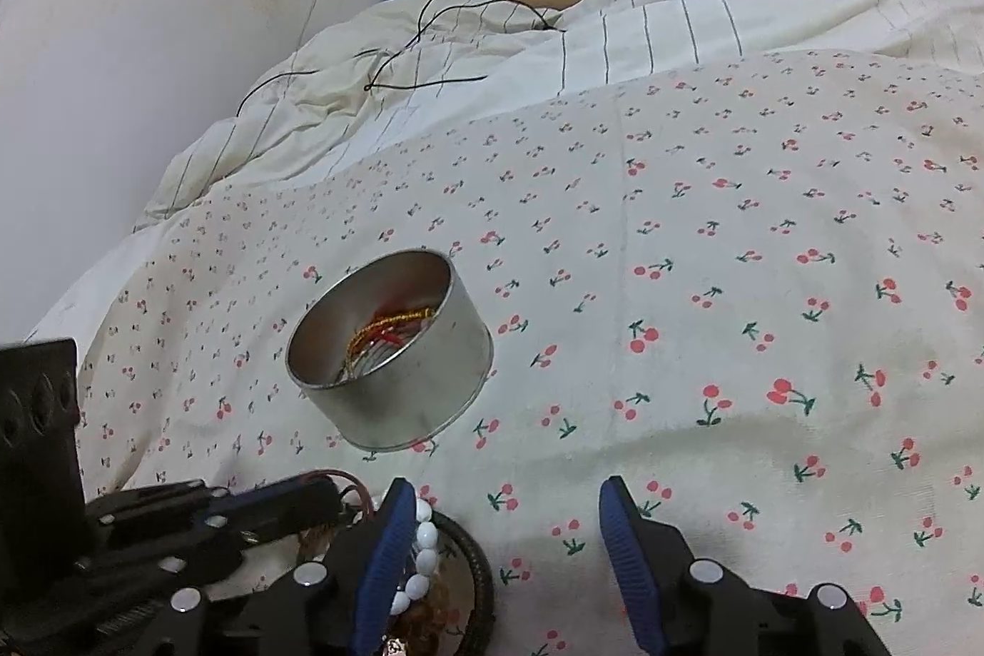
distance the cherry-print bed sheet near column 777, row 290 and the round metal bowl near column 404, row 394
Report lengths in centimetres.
16.8 cm
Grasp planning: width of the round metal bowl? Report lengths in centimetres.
8.7 cm
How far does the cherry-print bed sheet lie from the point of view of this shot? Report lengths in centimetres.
16.0 cm
